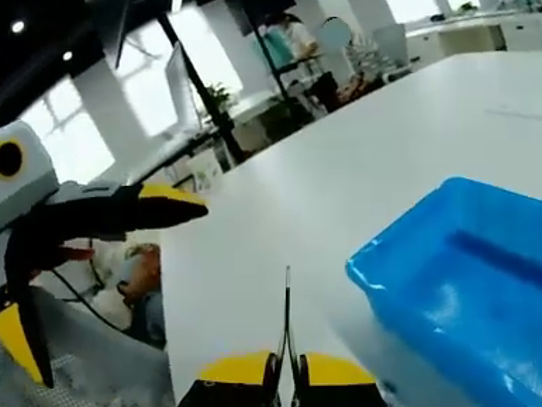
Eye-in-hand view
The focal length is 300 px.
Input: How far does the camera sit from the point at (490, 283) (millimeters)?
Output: 161 millimeters
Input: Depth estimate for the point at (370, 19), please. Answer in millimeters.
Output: 3196 millimeters
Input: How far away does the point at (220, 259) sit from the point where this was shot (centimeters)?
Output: 37.4 centimeters
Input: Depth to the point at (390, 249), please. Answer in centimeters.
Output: 19.1 centimeters
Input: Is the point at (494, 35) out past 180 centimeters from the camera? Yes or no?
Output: yes
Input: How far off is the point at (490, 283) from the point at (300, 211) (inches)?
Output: 10.1 inches
